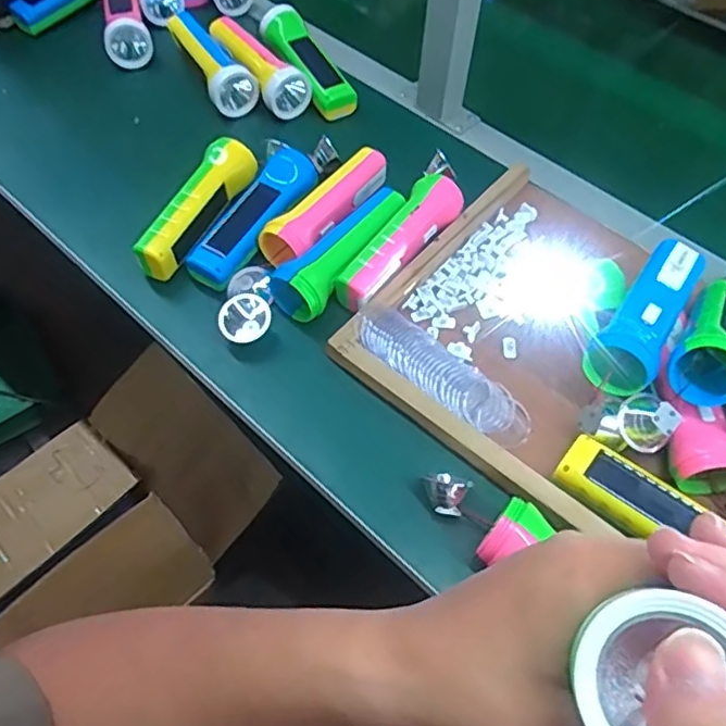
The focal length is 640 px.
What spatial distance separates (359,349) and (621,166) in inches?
27.51

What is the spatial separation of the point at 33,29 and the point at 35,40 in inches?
0.58

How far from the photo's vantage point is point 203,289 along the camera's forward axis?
58.1 centimetres

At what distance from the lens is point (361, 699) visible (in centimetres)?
22.3

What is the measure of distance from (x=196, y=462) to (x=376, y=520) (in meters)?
0.53

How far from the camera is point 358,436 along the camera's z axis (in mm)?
517

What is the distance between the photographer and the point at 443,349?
0.55m

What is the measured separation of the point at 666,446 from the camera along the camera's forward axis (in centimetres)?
48.8

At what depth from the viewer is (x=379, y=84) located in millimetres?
744

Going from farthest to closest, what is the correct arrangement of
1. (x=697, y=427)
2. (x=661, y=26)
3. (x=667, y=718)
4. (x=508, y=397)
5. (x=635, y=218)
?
(x=661, y=26), (x=635, y=218), (x=508, y=397), (x=697, y=427), (x=667, y=718)

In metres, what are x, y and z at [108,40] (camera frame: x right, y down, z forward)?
(-0.298, -0.377, 0.735)

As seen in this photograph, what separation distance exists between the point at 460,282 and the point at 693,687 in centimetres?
44.6

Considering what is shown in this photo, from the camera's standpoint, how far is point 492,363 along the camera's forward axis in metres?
0.55

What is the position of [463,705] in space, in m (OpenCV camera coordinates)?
(0.032, 0.111, 0.207)

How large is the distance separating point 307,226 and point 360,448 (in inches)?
8.45

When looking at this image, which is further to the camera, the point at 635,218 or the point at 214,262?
the point at 635,218

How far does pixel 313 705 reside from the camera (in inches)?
9.13

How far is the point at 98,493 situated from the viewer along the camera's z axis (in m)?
0.92

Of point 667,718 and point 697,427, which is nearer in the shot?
point 667,718

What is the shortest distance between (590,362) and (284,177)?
0.33 meters

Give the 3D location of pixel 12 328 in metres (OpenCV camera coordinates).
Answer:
(-0.864, -0.085, 1.554)

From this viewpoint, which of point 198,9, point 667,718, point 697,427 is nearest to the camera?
point 667,718

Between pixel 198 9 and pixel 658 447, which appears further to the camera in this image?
pixel 198 9
